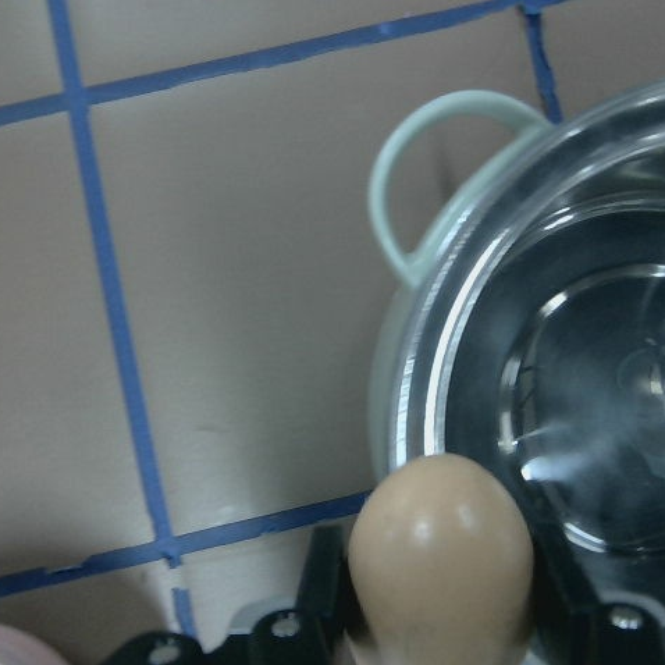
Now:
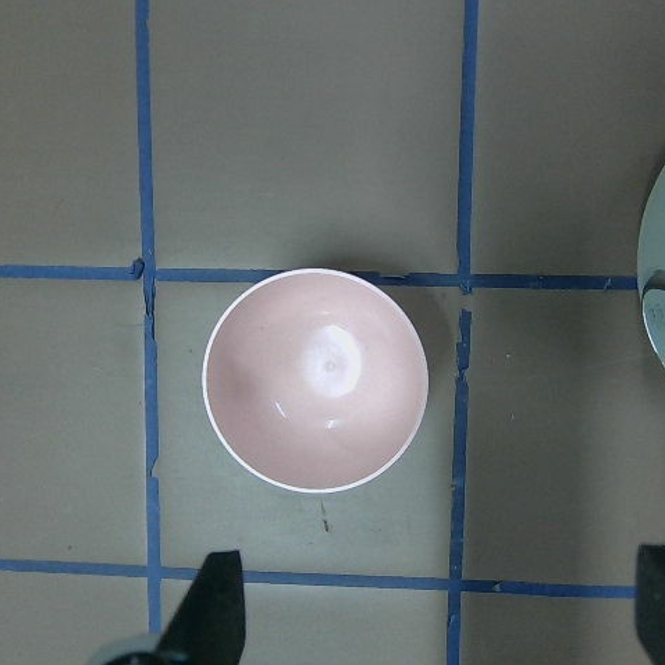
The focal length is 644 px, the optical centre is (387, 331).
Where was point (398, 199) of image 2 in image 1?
[49, 458]
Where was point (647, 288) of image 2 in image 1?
hidden
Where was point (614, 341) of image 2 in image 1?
hidden
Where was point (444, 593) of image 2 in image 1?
out of view
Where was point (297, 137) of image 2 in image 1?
out of view
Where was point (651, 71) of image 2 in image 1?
[347, 213]
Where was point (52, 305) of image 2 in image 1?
out of view
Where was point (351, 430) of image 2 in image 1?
out of view
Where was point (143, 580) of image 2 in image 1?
out of view
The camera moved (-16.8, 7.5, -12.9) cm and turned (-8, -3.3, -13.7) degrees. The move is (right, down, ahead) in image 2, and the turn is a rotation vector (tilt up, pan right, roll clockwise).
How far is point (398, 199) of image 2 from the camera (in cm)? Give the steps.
Same point in image 1: (49, 458)
Lens distortion: small
Without the rotation = (49, 458) rotated by (8, 3.3, 13.7) degrees = (88, 289)
Shift in x = 88 - 398 = -310 px
Pixels from centre = 88 - 387 = -299 px
Depth = (focal length × move right - pixels from centre × move ahead) / shift = (644 × (-16.8) - (-299) × (-12.9)) / (-310) = (-10819.2 - 3857.1) / (-310) = -14676.3 / (-310) = 47.3 cm
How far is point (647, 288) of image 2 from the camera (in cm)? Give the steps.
Same point in image 1: hidden, so can't triangulate
Depth ≈ 41.7 cm
